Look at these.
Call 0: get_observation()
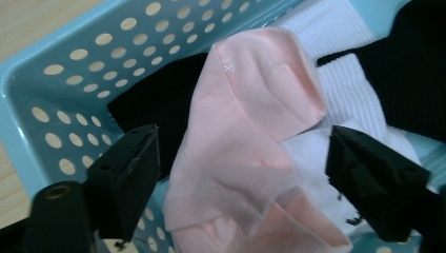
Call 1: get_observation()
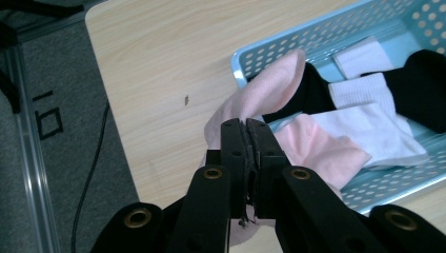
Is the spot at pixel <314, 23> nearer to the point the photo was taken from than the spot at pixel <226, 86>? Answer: Yes.
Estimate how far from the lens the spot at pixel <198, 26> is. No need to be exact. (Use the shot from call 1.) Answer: Around 36 centimeters.
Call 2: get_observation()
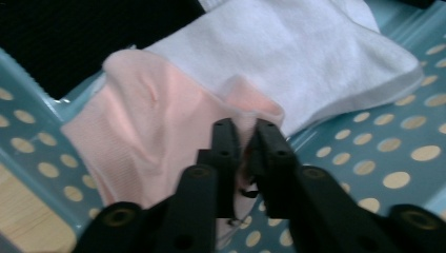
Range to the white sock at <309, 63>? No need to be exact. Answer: Around 12 centimeters.
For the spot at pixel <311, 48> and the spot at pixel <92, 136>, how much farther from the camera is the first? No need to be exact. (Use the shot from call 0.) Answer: Around 3 centimeters.
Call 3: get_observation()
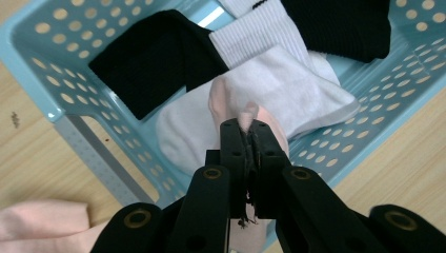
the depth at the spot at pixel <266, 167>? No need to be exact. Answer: Around 8 centimeters.
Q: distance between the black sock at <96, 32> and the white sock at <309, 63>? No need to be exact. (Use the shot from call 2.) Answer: Around 12 centimeters.
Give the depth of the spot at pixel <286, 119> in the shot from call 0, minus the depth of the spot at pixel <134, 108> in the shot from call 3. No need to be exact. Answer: -6 centimeters.
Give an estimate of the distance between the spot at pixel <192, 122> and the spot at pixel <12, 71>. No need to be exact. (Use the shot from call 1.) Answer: Around 123 centimeters.
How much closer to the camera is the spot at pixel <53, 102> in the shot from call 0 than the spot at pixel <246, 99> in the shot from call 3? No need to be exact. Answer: 8 centimeters.
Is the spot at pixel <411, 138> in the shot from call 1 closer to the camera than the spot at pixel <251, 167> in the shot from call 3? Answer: No.
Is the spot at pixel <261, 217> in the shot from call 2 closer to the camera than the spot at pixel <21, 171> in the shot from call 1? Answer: Yes.
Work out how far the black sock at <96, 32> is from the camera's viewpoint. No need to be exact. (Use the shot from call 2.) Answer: Around 13 centimeters.
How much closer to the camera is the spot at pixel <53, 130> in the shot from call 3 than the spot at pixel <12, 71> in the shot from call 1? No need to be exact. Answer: 85 centimeters.
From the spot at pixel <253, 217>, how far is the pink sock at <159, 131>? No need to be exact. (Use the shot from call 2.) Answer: Around 7 centimeters.
